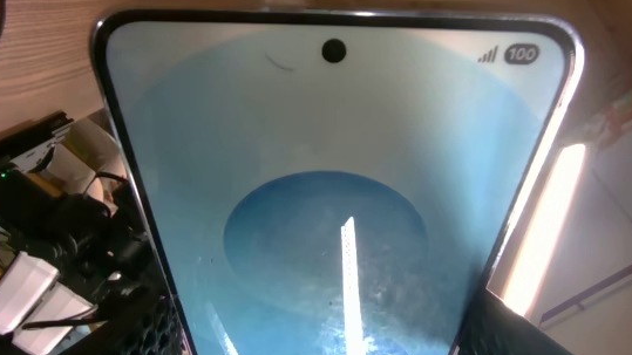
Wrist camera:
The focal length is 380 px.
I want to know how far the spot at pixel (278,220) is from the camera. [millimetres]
73mm
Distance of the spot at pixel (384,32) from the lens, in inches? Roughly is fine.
2in
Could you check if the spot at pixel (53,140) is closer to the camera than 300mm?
no
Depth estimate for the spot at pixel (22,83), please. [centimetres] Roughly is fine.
41cm
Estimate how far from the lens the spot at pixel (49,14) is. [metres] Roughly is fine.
0.35m
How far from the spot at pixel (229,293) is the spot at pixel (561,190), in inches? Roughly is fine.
98in
